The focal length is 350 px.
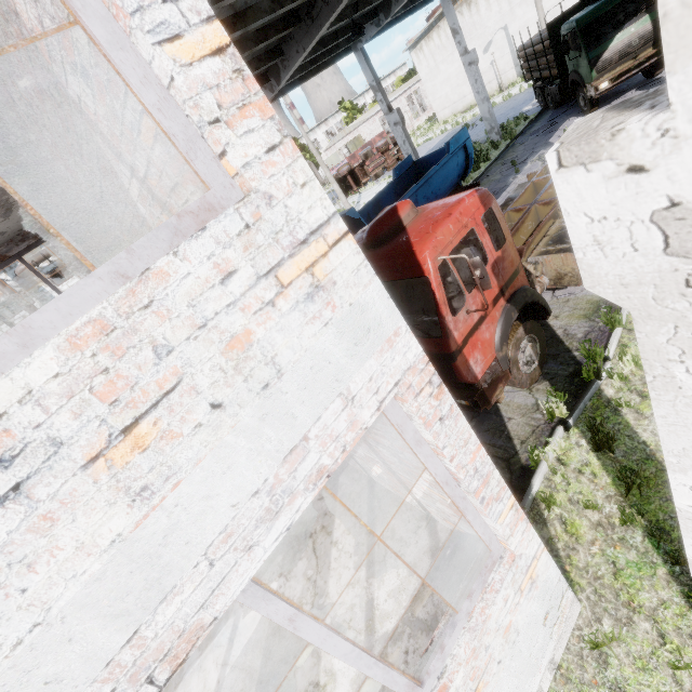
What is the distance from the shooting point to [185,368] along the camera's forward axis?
1.39 meters

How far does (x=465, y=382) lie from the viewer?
5.26 meters

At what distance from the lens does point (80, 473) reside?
4.02ft

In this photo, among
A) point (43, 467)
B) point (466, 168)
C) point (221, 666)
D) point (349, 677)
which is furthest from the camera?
point (466, 168)

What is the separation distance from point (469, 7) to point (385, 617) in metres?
43.3

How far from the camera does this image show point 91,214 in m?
4.83

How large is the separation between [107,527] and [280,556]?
15.8ft

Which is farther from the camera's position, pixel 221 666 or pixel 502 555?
pixel 221 666

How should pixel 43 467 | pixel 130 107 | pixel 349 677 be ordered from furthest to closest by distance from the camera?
pixel 349 677 > pixel 130 107 > pixel 43 467

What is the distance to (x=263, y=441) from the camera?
5.26 ft

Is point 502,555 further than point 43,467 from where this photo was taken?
Yes

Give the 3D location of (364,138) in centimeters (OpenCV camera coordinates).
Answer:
(254, -2781, 4647)

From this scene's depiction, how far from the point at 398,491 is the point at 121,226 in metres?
4.77

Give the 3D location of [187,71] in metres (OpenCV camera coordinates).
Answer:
(-0.60, -1.03, 1.30)

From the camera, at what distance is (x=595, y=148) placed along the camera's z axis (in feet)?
4.10

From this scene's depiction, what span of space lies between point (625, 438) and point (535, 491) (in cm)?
156

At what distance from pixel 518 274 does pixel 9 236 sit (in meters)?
11.3

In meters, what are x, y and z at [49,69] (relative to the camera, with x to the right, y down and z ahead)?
(-1.73, -1.61, 2.02)

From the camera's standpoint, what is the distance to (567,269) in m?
6.84

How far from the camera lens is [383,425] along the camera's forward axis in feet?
9.27

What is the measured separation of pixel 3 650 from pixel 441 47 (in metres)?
45.8

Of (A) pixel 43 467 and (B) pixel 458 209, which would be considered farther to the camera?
(B) pixel 458 209

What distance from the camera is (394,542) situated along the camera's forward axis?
4508 mm
